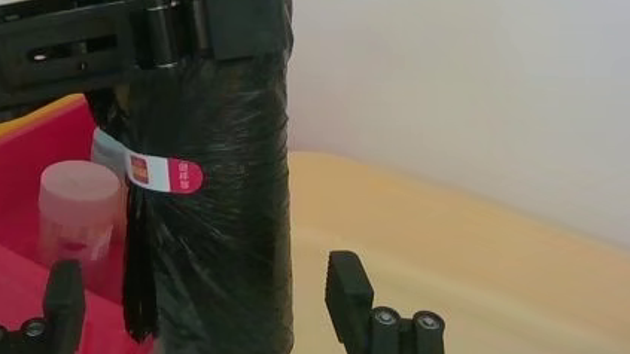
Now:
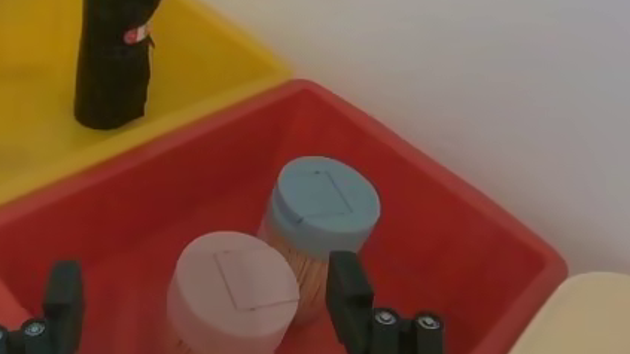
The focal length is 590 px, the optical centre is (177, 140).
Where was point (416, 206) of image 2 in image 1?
hidden
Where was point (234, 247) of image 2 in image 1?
[75, 166]
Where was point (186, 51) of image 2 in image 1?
hidden
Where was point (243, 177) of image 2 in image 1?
hidden
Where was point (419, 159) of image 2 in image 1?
hidden
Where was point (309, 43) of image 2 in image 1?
hidden
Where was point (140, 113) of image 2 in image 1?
out of view
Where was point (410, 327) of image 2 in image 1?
on the gripper
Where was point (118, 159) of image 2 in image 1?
out of view
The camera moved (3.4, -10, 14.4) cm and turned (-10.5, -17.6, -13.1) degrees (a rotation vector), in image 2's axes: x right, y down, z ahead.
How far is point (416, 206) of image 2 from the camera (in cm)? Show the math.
Match in image 1: hidden, so can't triangulate
Depth ≈ 33.3 cm
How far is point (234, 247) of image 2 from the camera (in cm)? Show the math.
Match in image 1: (75, 166)
Lens distortion: small
Without the rotation = (75, 166) rotated by (10.5, 17.6, 13.1) degrees = (266, 54)
Disparity in y = 54 - 247 = -193 px
Pixels from centre = 54 - 140 = -86 px
Depth = (focal length × move down - pixels from centre × move ahead) / disparity = (590 × (-10) - (-86) × 14.4) / (-193) = (-5900 - (-1238.4)) / (-193) = -4661.6 / (-193) = 24.2 cm
